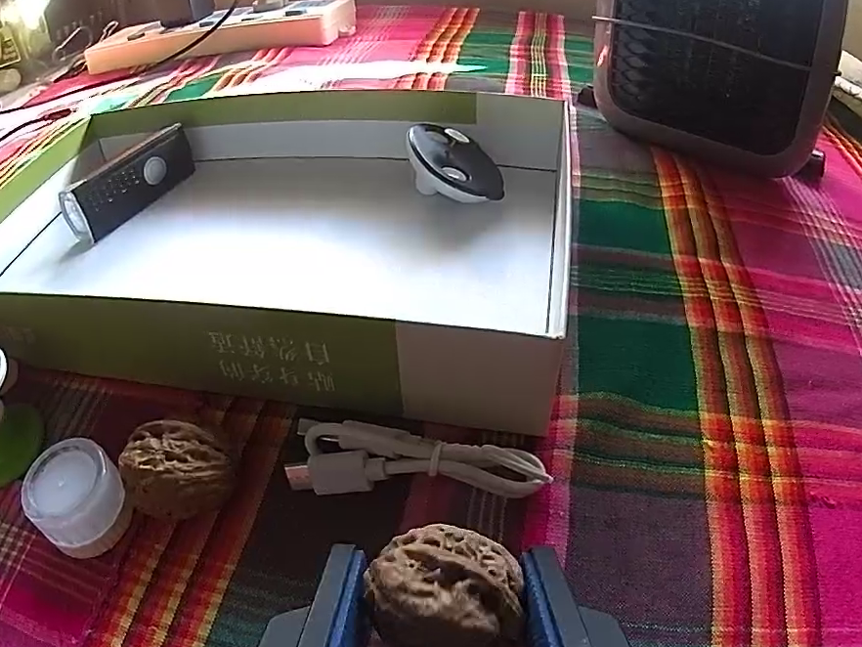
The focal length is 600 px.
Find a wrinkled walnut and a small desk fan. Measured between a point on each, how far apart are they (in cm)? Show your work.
Wrinkled walnut: pixel (446, 613), depth ≈ 10.2 cm
Small desk fan: pixel (719, 31), depth ≈ 20.3 cm
Offset in the image plane ≈ 23.6 cm
Depth offset = 20.3 - 10.2 = 10.1 cm
Total distance = √(offset in the image plane² + depth offset²) = √(23.6² + 10.1²) = 25.7 cm
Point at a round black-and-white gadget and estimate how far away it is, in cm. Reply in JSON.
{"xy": [455, 163], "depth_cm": 21.6}
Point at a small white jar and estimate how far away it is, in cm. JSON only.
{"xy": [74, 496], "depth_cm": 12.7}
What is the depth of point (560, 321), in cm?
13.2
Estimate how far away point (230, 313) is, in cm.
14.1
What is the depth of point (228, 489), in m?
0.135
